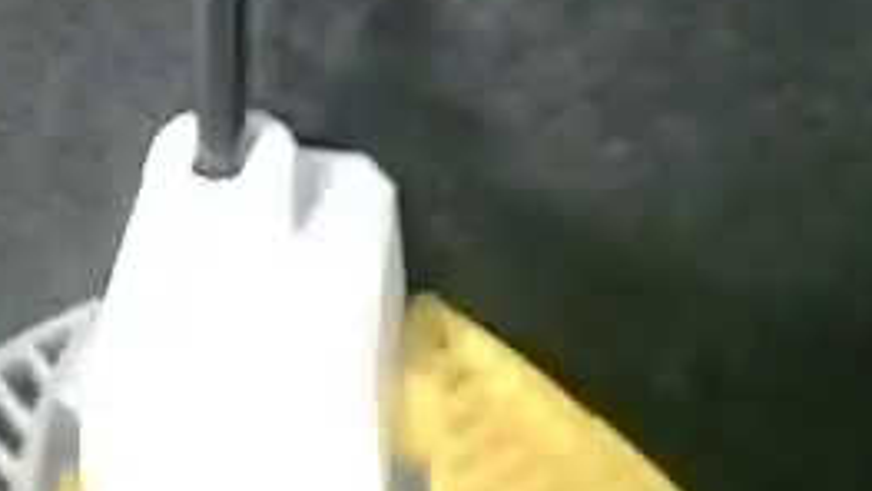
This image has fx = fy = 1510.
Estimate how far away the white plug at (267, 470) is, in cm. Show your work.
Actual size: about 2.2 cm
Opposite edges: (82, 458), (387, 478)
Size in the image = sqrt((387 - 82)^2 + (478 - 458)^2) = 306 px
Distance from the camera = focal length * actual size / size in the image = 1510 * 2.2 / 306 = 10.9 cm
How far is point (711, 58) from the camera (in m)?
0.099
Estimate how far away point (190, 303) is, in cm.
10.8
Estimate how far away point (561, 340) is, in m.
0.120
